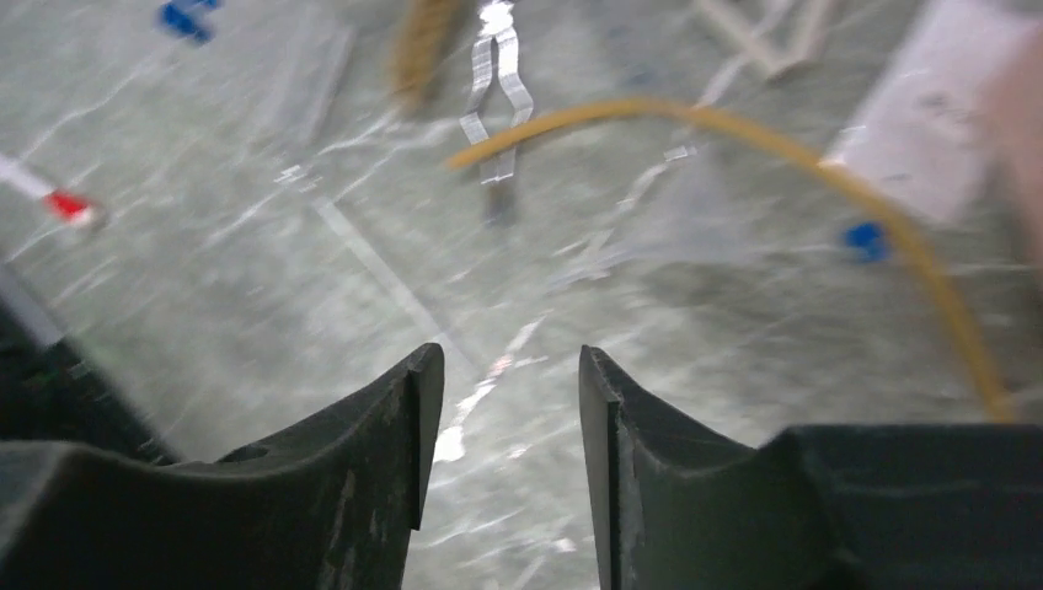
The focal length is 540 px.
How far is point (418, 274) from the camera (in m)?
0.300
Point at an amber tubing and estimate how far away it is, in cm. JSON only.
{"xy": [707, 117], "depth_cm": 26.4}
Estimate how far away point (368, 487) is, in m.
0.088
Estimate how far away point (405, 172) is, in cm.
30.4
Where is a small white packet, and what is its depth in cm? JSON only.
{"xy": [910, 148], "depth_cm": 24.1}
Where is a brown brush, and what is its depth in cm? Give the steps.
Location: (418, 27)
Opposite edges: (399, 37), (441, 56)
Apparent size = sqrt((441 - 399)^2 + (56 - 37)^2) = 46 px
Real size ≈ 2.5 cm
Distance = focal length * real size / apparent size = 540 * 2.5 / 46 = 29.3 cm
